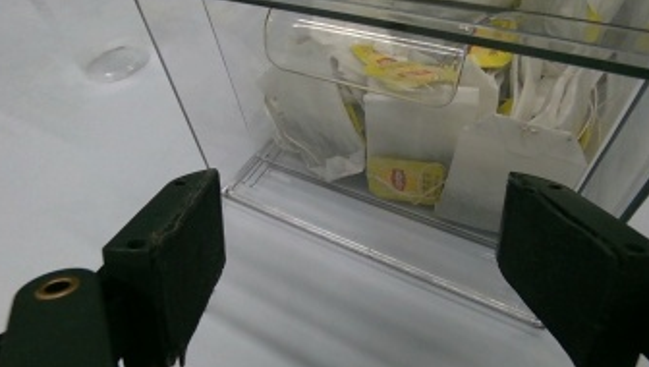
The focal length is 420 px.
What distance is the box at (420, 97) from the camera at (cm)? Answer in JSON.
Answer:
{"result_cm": 14.3}
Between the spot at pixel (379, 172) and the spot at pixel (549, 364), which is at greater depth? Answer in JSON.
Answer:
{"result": "spot at pixel (379, 172)"}
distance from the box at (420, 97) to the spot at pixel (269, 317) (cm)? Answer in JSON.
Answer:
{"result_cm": 10.4}
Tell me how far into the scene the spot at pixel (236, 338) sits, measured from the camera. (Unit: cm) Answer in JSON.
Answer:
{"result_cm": 16.6}
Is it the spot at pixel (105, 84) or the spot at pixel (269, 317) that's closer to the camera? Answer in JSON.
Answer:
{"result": "spot at pixel (269, 317)"}
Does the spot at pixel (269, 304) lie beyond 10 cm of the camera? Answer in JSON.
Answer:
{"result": true}
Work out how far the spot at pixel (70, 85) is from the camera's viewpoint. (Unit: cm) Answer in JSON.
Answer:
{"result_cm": 29.9}
